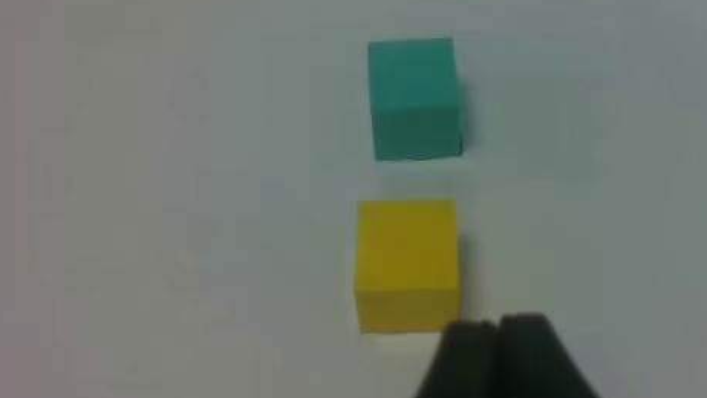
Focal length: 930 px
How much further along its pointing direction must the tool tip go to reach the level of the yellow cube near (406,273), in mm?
212 millimetres
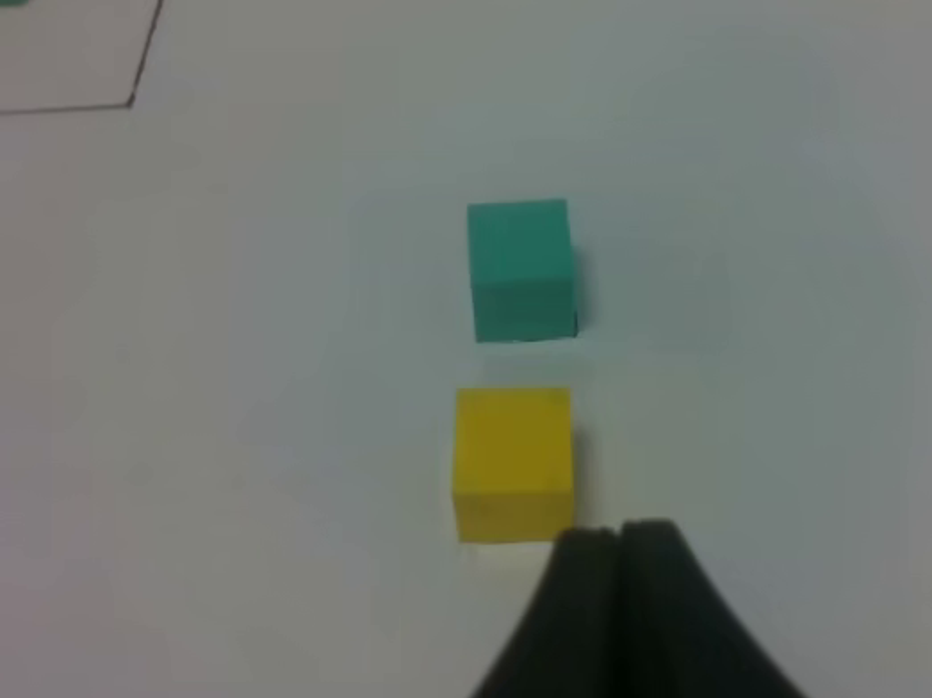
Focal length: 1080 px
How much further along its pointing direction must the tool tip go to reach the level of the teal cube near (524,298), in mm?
289 millimetres
